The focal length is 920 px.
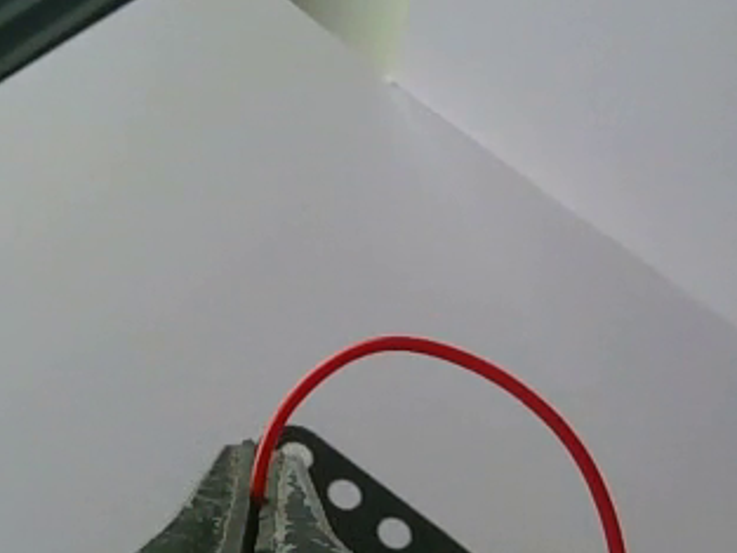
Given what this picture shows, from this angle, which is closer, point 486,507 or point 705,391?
point 486,507

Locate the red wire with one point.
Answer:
(488, 365)

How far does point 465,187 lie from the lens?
1067 mm

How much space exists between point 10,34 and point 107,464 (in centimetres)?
257.2

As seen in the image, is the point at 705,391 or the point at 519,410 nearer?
the point at 519,410

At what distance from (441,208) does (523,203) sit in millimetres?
103

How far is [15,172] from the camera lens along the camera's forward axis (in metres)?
0.926

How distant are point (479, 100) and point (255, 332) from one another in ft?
1.300

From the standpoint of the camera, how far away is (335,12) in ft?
11.487

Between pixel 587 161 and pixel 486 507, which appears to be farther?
pixel 587 161

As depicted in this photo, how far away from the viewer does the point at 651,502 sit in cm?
91.4

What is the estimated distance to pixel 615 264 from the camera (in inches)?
41.67

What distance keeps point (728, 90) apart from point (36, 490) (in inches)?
28.54

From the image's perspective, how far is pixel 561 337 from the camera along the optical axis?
986 millimetres

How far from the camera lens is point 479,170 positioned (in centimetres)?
108.6

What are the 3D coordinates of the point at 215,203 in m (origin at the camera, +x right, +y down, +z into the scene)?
(-0.162, -0.076, 0.966)

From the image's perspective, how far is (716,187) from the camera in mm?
961

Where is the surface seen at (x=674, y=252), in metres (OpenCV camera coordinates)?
(0.339, -0.025, 1.045)
